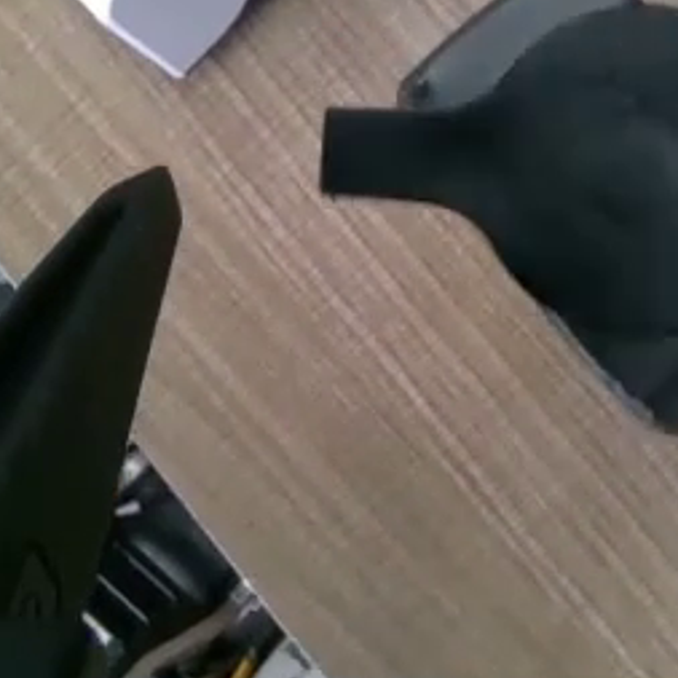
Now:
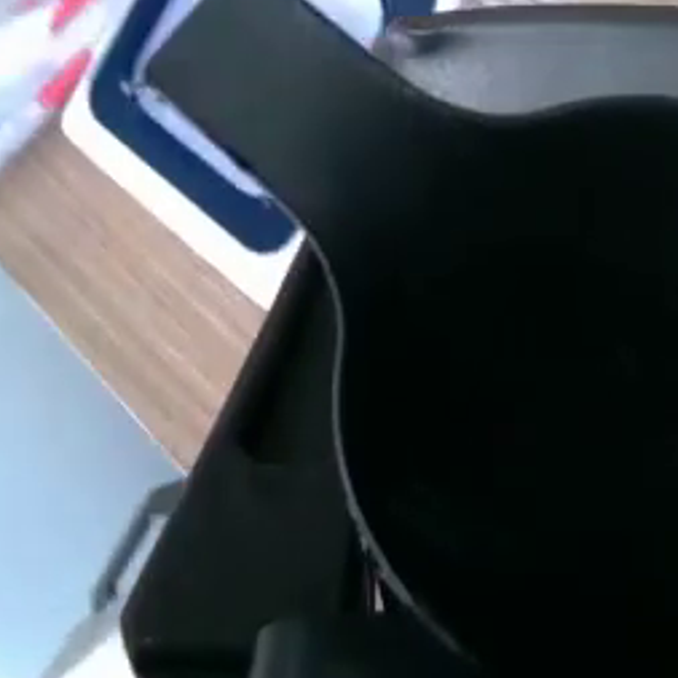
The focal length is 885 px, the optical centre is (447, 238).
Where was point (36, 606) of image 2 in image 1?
out of view
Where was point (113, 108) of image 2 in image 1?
out of view
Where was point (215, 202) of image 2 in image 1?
out of view
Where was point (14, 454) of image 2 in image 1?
out of view
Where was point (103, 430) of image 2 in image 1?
out of view
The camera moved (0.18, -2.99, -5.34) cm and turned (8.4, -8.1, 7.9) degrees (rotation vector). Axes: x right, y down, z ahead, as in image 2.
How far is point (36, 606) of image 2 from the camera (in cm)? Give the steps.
Same point in image 1: out of view, so can't triangulate
Depth by eye ≈ 115.2 cm
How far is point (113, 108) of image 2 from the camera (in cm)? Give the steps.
Same point in image 1: out of view, so can't triangulate
Depth by eye ≈ 25.8 cm
